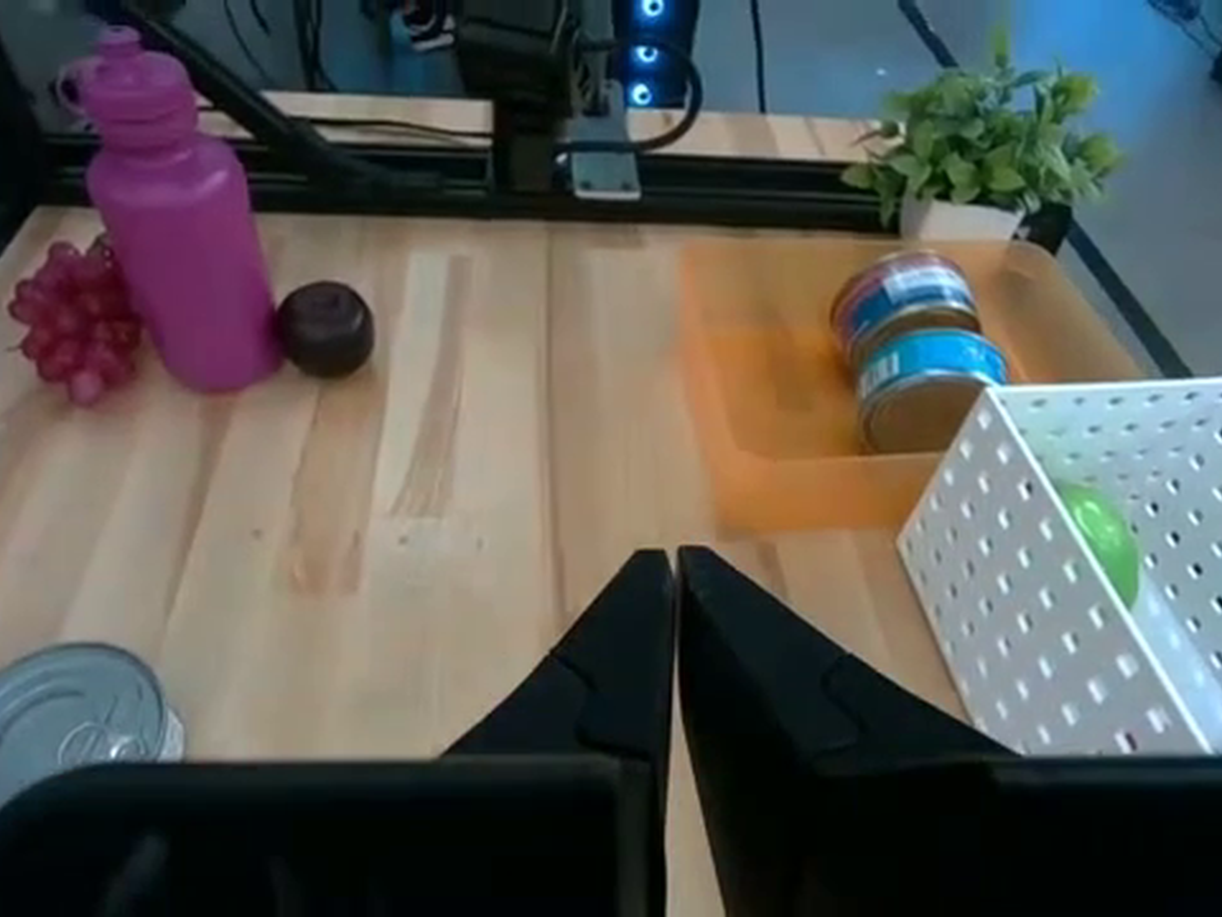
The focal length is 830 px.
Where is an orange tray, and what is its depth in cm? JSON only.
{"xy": [798, 480], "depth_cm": 41.8}
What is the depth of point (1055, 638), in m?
0.33
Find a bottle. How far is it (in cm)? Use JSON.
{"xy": [169, 192], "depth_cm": 40.1}
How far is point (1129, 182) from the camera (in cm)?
252.1
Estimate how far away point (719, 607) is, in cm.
8.6
